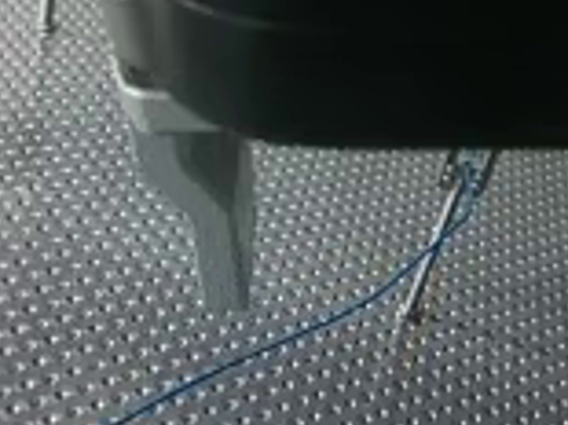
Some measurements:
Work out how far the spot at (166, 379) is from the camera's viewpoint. 0.651 meters
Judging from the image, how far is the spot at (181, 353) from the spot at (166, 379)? 0.026 meters
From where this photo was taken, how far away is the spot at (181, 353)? 0.673 meters
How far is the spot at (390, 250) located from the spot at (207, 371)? 0.207 meters
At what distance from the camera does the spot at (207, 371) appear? 0.664 meters
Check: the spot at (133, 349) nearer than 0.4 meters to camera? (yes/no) no
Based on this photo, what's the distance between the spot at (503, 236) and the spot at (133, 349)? 0.341 meters
